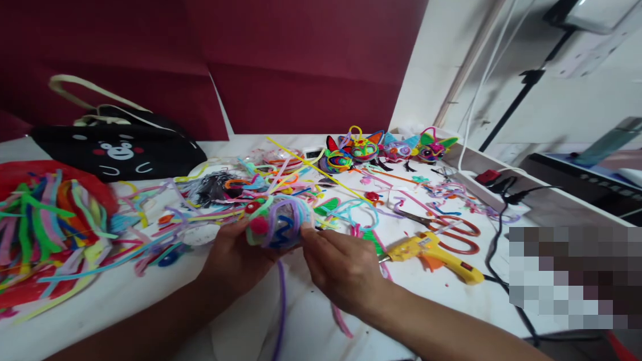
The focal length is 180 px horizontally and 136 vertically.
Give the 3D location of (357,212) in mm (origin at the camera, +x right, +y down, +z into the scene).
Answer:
(81, 93, 380)

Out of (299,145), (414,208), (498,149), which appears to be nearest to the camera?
(414,208)

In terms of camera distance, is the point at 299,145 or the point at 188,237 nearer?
the point at 188,237

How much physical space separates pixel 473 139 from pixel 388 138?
40.1 centimetres

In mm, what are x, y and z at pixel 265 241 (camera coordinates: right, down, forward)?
(-59, 89, 202)

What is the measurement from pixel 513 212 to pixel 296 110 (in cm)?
68.8

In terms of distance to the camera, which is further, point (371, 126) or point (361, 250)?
point (371, 126)

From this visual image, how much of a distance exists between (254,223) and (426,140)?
58.3 centimetres

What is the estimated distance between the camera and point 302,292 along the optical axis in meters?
0.25

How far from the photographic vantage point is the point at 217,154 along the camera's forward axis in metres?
0.62

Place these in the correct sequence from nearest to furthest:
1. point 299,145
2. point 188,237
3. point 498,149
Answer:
1. point 188,237
2. point 299,145
3. point 498,149

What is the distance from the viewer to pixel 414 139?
0.53 meters

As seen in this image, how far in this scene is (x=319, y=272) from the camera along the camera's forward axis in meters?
0.18

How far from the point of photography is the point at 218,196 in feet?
1.33

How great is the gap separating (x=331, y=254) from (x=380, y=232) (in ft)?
0.67

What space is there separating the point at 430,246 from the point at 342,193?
0.23 meters

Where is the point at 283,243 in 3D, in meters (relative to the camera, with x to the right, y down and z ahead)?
(-0.041, 0.095, 0.207)

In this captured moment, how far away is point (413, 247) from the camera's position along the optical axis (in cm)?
27.5

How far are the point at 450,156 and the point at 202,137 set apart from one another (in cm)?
77.9

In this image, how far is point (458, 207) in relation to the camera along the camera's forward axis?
0.38 m

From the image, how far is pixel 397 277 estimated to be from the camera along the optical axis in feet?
0.87

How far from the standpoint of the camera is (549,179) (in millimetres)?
744
